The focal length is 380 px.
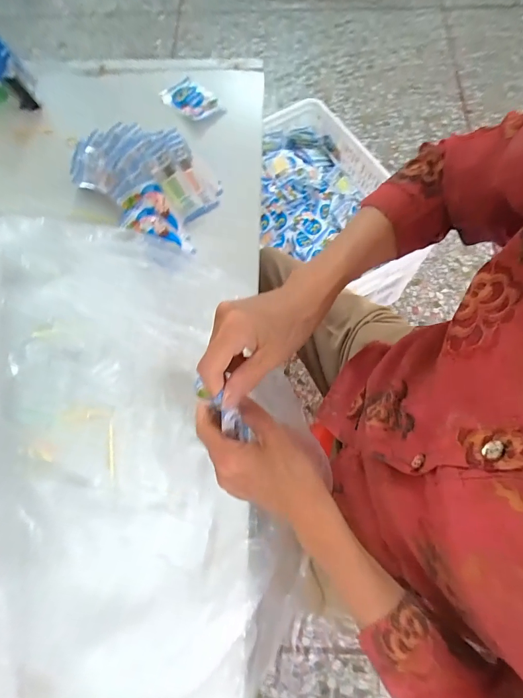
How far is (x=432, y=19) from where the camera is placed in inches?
72.13

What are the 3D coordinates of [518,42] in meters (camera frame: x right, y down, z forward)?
(1.073, -1.276, 1.605)

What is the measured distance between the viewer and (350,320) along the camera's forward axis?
598mm

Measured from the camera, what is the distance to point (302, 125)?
1.193 meters

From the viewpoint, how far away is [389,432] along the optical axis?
335 millimetres

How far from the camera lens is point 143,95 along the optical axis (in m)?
0.713

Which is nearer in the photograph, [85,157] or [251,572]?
[251,572]

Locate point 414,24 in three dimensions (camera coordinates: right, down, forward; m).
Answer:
(0.741, -1.577, 1.868)

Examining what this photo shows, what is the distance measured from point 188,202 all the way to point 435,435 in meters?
0.449

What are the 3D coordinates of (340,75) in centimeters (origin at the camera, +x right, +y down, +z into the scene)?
(35.2, -121.5, 170.5)

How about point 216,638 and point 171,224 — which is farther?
point 171,224

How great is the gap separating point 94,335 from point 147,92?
0.524 m

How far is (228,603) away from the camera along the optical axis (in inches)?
14.86

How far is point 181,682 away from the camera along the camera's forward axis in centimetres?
35.2

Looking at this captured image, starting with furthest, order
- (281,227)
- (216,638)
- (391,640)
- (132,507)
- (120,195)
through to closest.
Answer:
(281,227)
(120,195)
(132,507)
(216,638)
(391,640)

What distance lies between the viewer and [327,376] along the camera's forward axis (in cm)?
63.3

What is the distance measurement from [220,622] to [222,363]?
275mm

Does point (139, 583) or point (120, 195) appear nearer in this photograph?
point (139, 583)

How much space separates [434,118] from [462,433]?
1709mm

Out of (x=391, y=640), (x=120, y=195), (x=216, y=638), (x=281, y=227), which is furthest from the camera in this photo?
(x=281, y=227)

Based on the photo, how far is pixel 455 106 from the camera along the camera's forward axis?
1.579 meters

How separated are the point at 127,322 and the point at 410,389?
0.320 m

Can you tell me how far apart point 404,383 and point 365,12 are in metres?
2.328
